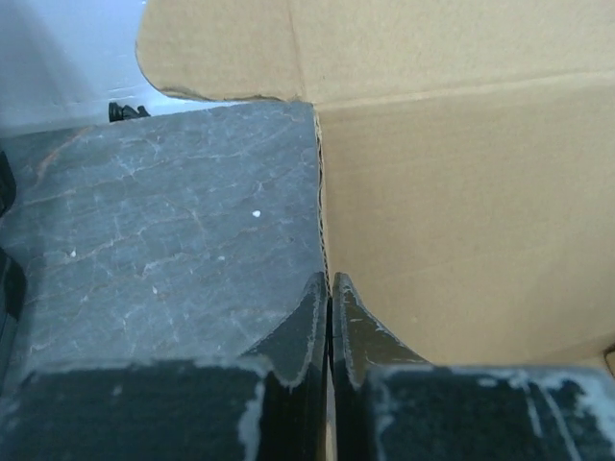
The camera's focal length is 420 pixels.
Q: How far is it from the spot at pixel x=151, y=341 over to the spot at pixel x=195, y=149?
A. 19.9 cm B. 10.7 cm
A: A.
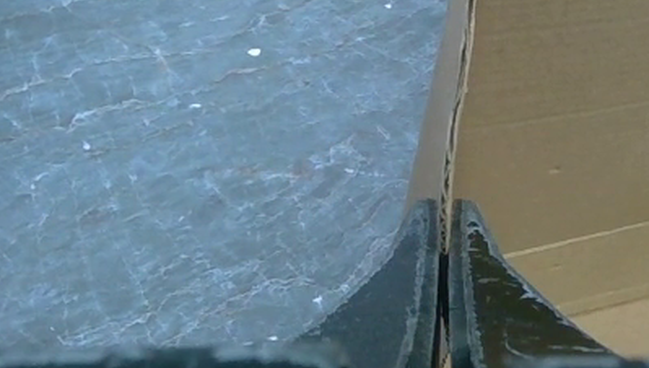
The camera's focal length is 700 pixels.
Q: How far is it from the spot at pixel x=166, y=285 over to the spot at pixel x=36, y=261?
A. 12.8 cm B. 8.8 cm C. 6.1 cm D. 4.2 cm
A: C.
